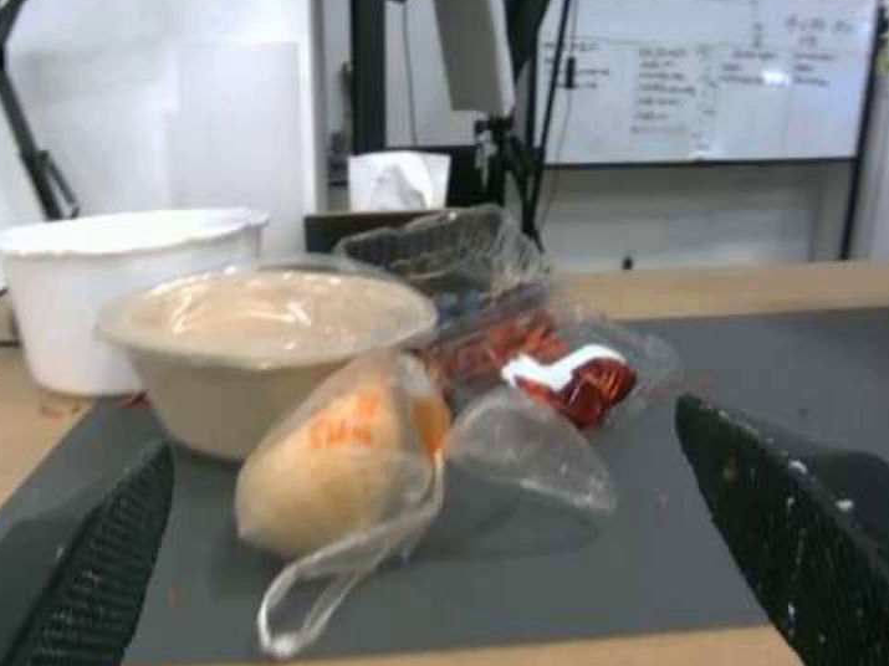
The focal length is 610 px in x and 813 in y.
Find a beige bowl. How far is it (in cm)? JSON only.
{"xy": [210, 383], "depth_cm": 32.8}
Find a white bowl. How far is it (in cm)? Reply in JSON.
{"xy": [66, 269], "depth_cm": 42.9}
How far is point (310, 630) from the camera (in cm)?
24.2
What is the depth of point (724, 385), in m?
0.455
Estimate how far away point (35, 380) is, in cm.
51.3
